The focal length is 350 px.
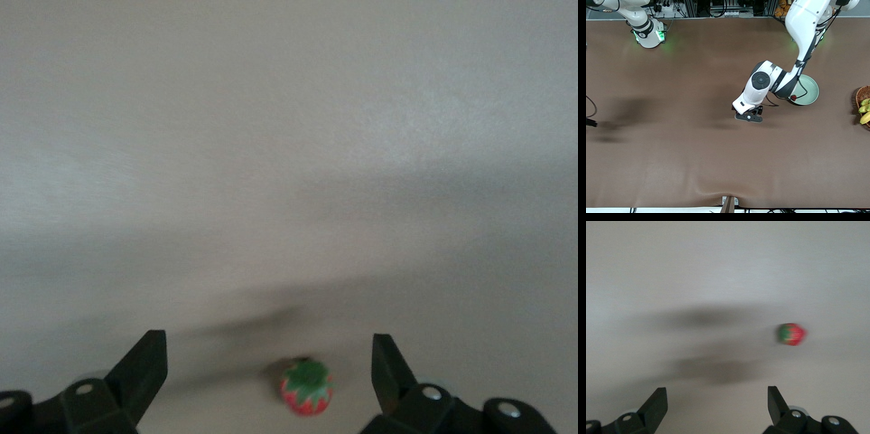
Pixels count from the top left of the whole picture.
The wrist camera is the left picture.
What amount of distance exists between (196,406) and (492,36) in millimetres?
297

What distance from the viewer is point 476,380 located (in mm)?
237

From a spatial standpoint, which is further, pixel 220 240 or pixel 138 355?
pixel 220 240

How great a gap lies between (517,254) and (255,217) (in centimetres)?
17.5

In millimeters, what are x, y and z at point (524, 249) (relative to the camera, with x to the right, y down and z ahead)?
(156, 19, 232)

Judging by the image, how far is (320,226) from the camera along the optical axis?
0.712ft

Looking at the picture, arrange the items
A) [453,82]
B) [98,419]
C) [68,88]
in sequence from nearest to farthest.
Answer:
[98,419] → [68,88] → [453,82]

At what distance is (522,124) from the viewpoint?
8.80 inches

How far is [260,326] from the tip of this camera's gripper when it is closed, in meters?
0.056

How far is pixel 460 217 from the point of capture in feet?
0.739

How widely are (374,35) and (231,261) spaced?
0.529 feet

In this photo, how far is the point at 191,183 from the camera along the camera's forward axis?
20.7 cm

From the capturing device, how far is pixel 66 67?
195 millimetres

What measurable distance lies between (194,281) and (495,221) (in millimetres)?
196

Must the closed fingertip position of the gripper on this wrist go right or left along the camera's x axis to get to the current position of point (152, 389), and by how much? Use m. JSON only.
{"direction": "left", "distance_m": 0.044}

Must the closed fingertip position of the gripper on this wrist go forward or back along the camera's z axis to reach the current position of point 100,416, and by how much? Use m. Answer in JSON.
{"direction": "back", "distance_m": 0.077}

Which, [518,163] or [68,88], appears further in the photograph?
[518,163]

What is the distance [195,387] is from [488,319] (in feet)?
0.646

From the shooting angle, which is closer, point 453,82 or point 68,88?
point 68,88

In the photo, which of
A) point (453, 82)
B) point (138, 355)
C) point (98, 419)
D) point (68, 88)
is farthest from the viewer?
point (453, 82)

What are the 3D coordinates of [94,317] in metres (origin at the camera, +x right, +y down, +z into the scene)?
(-0.119, 0.058, 0.209)

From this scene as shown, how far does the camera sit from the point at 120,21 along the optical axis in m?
0.195

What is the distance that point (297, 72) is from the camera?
0.207 meters

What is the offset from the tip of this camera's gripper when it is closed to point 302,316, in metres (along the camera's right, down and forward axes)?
(0.017, -0.002, 0.057)

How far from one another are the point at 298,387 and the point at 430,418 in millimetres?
124

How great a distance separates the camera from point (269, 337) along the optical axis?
22.0cm

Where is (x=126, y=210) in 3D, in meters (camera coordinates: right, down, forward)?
(-0.097, -0.006, 0.205)
